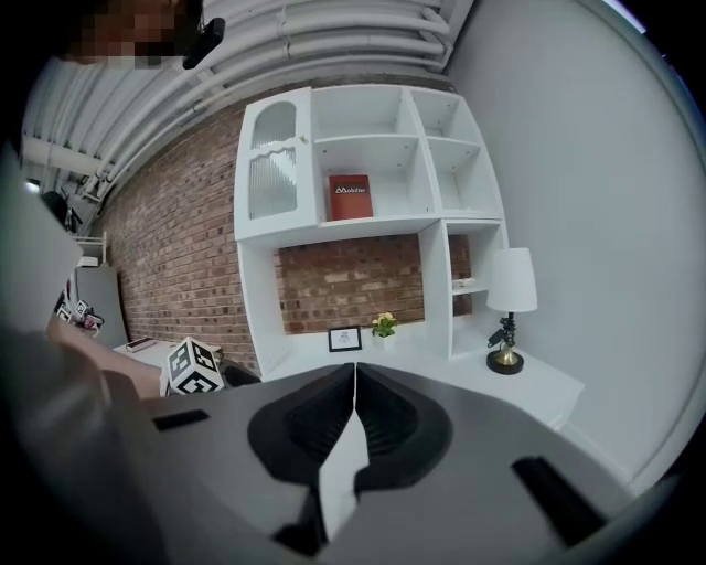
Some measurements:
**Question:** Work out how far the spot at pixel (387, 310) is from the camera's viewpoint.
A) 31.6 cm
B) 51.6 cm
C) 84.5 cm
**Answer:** C

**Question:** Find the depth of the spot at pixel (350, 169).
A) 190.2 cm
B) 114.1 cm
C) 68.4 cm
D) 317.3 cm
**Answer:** C

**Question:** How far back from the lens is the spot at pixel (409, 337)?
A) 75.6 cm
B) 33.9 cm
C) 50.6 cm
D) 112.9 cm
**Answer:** A

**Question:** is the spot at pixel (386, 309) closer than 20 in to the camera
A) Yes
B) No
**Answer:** B

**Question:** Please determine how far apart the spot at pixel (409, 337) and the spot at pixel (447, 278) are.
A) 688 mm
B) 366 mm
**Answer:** B

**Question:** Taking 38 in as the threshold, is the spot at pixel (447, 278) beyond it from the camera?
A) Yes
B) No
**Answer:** B

